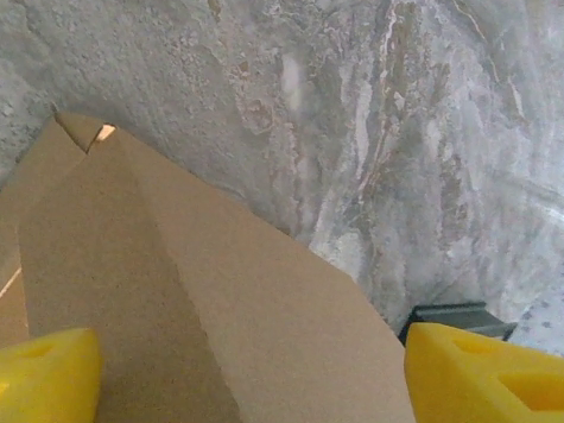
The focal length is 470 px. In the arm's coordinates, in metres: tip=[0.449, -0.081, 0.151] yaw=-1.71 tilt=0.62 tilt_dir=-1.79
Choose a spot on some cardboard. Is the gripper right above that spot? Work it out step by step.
Cardboard: at (157, 245)
Where the gripper would land: (243, 343)
Gap right in the picture ≈ -0.007 m
Gap up in the picture ≈ 0.011 m
Picture right, in the arm's axes = (cos(yaw), sin(yaw)) = (cos(-1.71), sin(-1.71)) = (-0.139, -0.990)
Picture up, in the arm's axes = (-sin(yaw), cos(yaw)) = (0.990, -0.139)
Move = gap right × picture right + gap up × picture up = -0.007 × (-0.139, -0.990) + 0.011 × (0.990, -0.139) = (0.012, 0.005) m
Goal = tip + move = (0.449, -0.081) + (0.012, 0.005) = (0.461, -0.076) m
Length of the move = √(0.012² + 0.005²) = 0.013 m
Lined up (within 0.02 m)? 0.013 < 0.02, so yes
